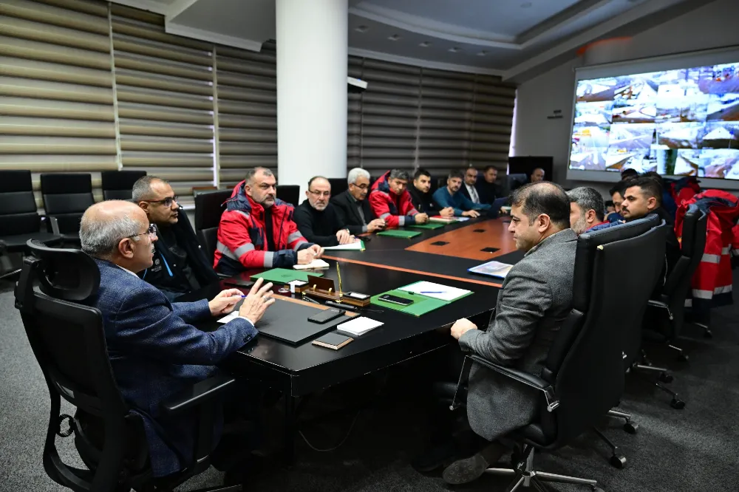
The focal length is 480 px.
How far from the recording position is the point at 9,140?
489cm

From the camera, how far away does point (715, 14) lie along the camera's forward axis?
742 centimetres

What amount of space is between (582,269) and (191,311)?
4.76ft

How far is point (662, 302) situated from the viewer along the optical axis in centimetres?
285

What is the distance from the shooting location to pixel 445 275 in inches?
106

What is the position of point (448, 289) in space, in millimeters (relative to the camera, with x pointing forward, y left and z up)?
(2379, -394, -218)

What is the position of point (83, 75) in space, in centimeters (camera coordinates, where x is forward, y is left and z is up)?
(522, 312, 186)

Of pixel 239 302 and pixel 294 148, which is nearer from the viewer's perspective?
pixel 239 302

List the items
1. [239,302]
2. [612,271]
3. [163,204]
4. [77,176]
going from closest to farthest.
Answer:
1. [612,271]
2. [239,302]
3. [163,204]
4. [77,176]

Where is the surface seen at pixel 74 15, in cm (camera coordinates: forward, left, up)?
(507, 312, 243)

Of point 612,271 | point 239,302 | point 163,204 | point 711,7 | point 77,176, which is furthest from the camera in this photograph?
point 711,7

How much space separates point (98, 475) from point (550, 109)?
34.3ft

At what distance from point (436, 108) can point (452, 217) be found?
4481mm

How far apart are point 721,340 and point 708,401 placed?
129 cm

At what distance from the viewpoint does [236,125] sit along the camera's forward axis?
22.0 ft

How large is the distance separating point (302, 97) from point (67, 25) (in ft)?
8.43

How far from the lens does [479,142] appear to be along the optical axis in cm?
997

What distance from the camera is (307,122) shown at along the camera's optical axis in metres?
5.14

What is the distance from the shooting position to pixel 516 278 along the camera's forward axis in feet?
5.39

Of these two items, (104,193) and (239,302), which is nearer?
(239,302)

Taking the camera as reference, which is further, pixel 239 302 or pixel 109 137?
pixel 109 137

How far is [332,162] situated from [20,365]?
11.0 feet

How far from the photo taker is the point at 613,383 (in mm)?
1813
